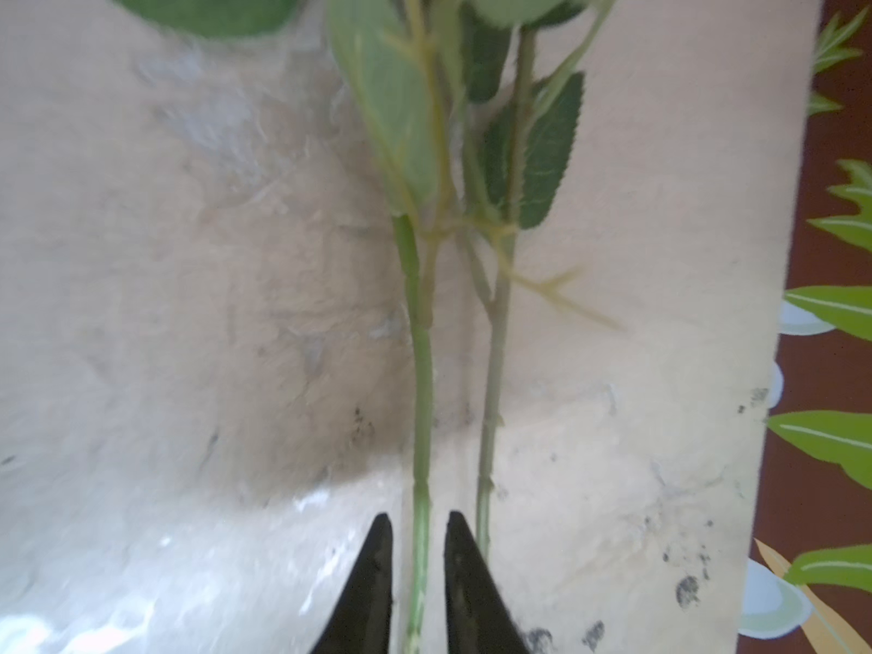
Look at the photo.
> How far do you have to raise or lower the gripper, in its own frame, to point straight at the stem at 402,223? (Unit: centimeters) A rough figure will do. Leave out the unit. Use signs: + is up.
7
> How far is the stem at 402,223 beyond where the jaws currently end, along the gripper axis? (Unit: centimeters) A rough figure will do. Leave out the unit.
4
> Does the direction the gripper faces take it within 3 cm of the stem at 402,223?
No.
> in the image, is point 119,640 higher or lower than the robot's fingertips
Lower.
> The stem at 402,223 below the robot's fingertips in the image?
No.
